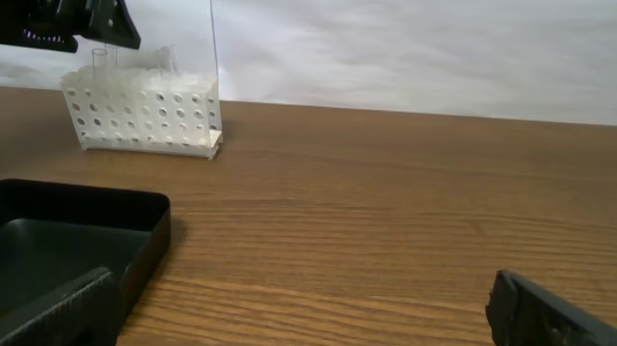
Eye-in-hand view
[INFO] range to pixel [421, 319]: 29cm
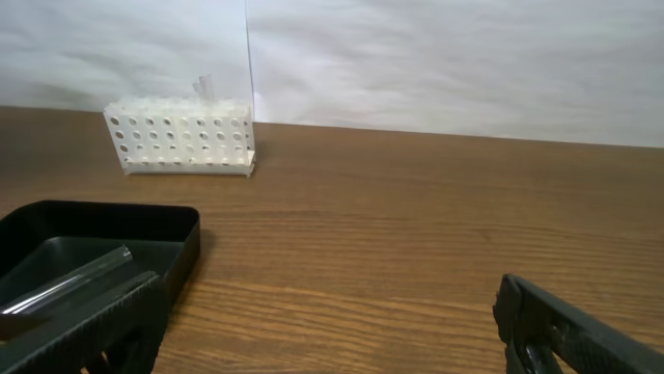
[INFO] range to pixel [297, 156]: 53cm
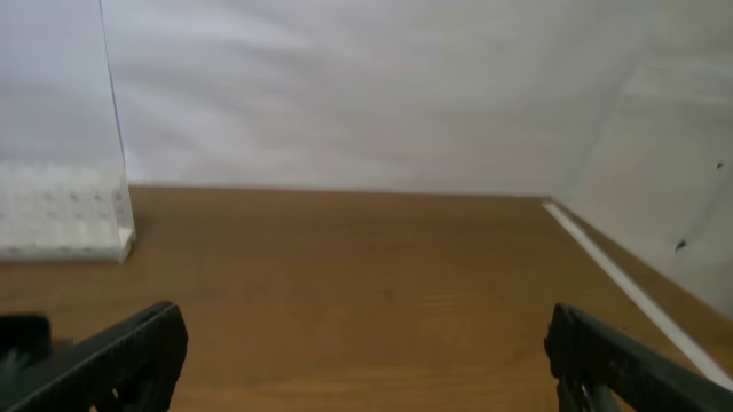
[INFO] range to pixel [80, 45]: 50cm
